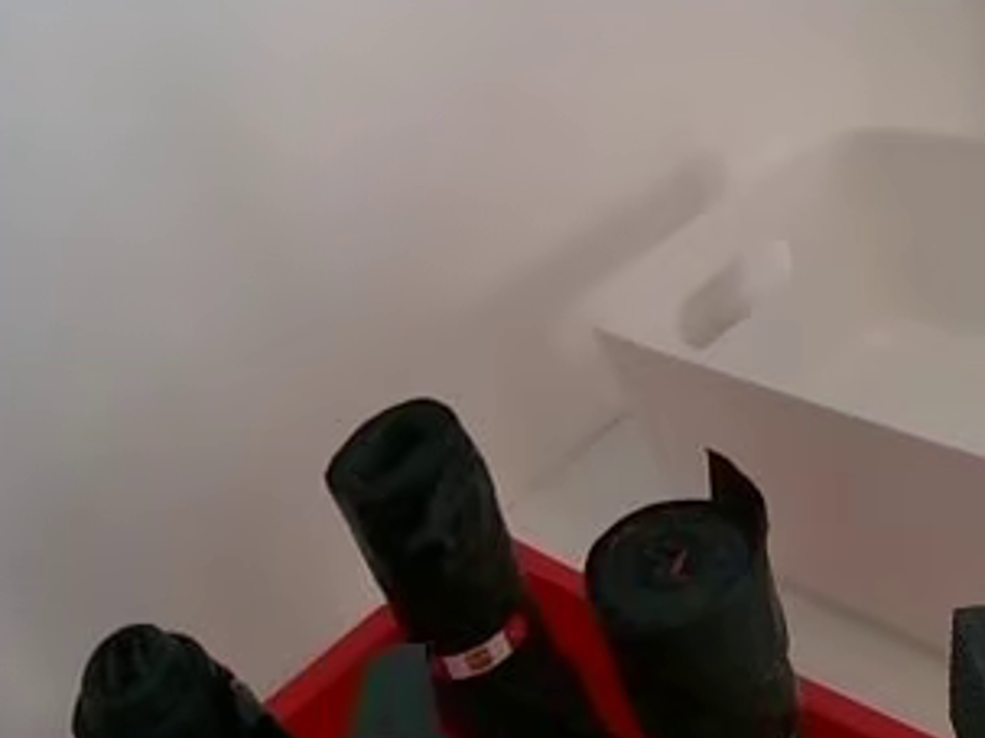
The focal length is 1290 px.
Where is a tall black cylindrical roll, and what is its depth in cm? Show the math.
Location: (681, 577)
Edges: (641, 718), (797, 686)
Span in the image = √((797 - 641)² + (718 - 686)²) = 159 px
Actual span ≈ 4.0 cm
Distance = focal length · actual span / span in the image = 1290 · 4.0 / 159 = 32.5 cm
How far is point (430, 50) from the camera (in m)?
0.54
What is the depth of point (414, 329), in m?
0.56
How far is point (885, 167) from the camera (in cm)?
61.9
